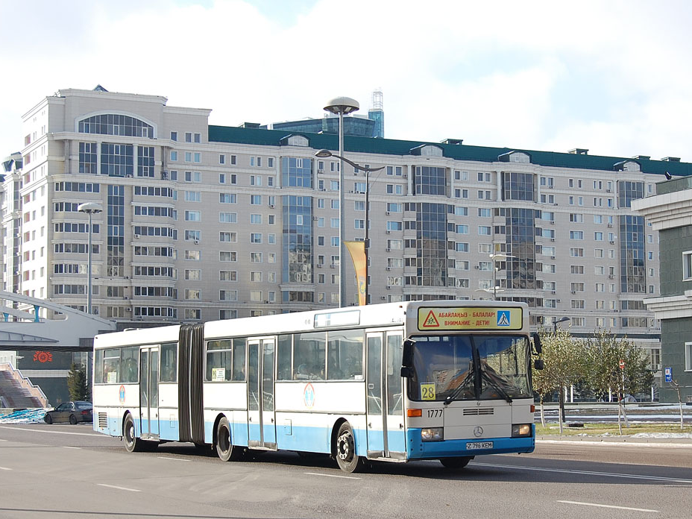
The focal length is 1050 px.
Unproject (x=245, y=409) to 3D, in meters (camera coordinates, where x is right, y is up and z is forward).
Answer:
(-2.09, -3.13, 21.87)

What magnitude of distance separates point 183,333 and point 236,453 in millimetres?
3675

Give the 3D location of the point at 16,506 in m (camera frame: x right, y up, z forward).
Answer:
(-4.54, -3.41, 14.42)

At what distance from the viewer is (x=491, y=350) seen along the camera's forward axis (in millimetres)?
17445

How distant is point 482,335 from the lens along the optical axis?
1744 centimetres

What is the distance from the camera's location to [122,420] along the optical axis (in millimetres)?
27759

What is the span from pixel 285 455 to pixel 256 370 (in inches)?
138

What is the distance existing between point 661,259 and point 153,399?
103 feet

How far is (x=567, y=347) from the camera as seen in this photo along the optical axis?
44338 millimetres

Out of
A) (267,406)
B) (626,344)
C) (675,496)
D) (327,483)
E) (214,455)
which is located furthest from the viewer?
(626,344)

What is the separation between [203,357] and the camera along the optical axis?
78.2 feet

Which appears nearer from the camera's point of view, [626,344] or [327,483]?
[327,483]

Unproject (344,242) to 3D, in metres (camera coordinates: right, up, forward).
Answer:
(-0.07, 0.59, 36.84)

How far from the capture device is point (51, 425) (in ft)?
193

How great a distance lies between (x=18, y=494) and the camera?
53.3ft

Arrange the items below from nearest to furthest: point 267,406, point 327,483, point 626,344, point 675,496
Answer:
point 675,496 → point 327,483 → point 267,406 → point 626,344

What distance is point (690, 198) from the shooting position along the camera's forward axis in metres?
47.6

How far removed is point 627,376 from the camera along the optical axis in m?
42.4

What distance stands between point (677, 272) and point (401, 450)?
3620cm

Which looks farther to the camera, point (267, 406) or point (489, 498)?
point (267, 406)

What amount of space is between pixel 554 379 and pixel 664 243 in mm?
10924

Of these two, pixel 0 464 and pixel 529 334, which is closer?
pixel 529 334

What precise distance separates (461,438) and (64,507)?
637 centimetres
